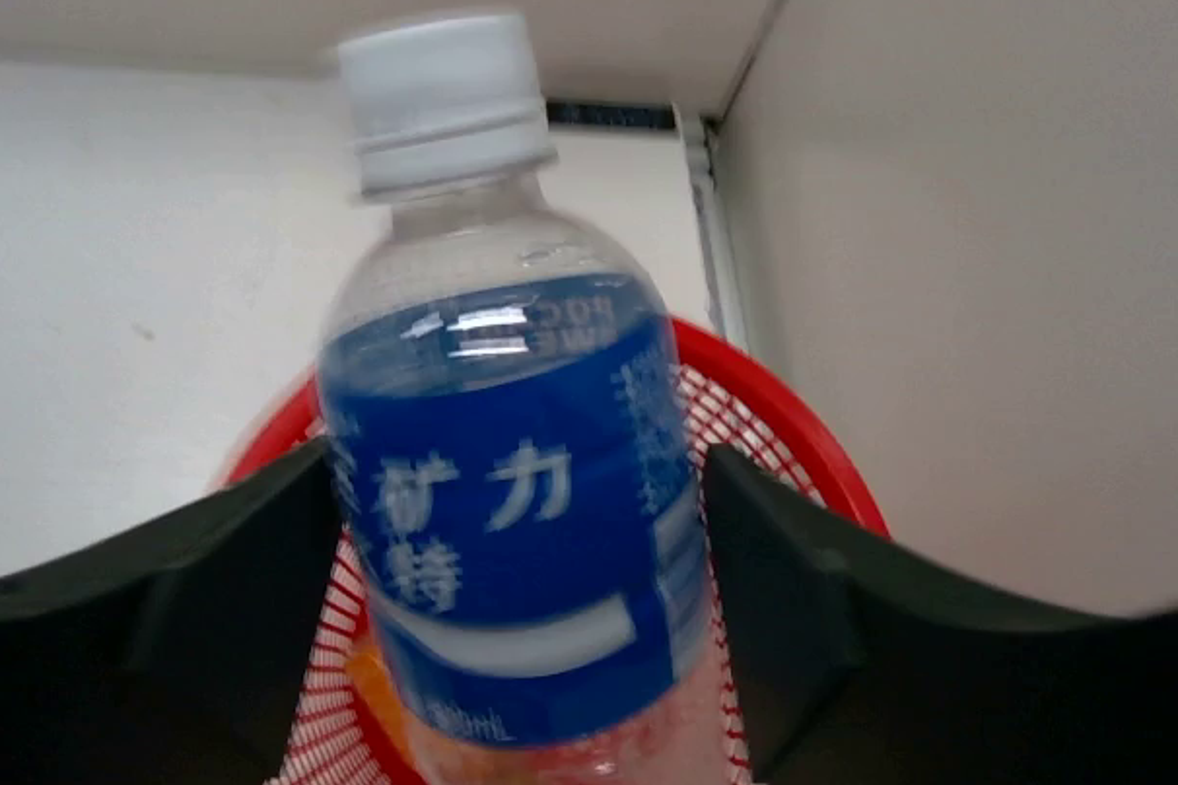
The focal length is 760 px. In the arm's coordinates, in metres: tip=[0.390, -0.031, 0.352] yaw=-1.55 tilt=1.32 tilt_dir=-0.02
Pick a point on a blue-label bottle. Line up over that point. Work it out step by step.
Blue-label bottle: at (502, 550)
Going straight down, the gripper lands at: (524, 461)
Gap right in the image ≈ -0.005 m
Gap up in the image ≈ -0.023 m
Image right, in the arm's axes = (cos(yaw), sin(yaw)) = (cos(-1.55), sin(-1.55)) = (0.021, -1.000)
Image up, in the arm's axes = (-sin(yaw), cos(yaw)) = (1.000, 0.021)
Move = gap right × image right + gap up × image up = -0.005 × (0.021, -1.000) + (-0.023) × (1.000, 0.021) = (-0.023, 0.005) m
New position = tip + move = (0.390, -0.031) + (-0.023, 0.005) = (0.367, -0.026) m
Distance to move = √((-0.023)² + 0.005²) = 0.024 m
Lined up before moving (within 0.02 m)? 0.024 ≥ 0.02, so no
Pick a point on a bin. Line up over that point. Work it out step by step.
Bin: at (792, 420)
Going straight down, the gripper lands at: (524, 461)
Gap right in the image ≈ 0.121 m
Gap up in the image ≈ 0.064 m
Image right, in the arm's axes = (cos(yaw), sin(yaw)) = (cos(-1.55), sin(-1.55)) = (0.021, -1.000)
Image up, in the arm's axes = (-sin(yaw), cos(yaw)) = (1.000, 0.021)
Move = gap right × image right + gap up × image up = 0.121 × (0.021, -1.000) + 0.064 × (1.000, 0.021) = (0.067, -0.120) m
New position = tip + move = (0.390, -0.031) + (0.067, -0.120) = (0.457, -0.151) m
Distance to move = √(0.067² + (-0.120)²) = 0.137 m
Lined up before moving (within 0.02 m)? 0.137 ≥ 0.02, so no
